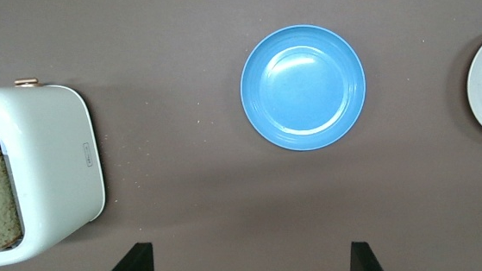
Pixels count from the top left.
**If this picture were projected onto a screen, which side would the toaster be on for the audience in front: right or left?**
Left

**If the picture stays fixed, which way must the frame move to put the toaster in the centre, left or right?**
Left

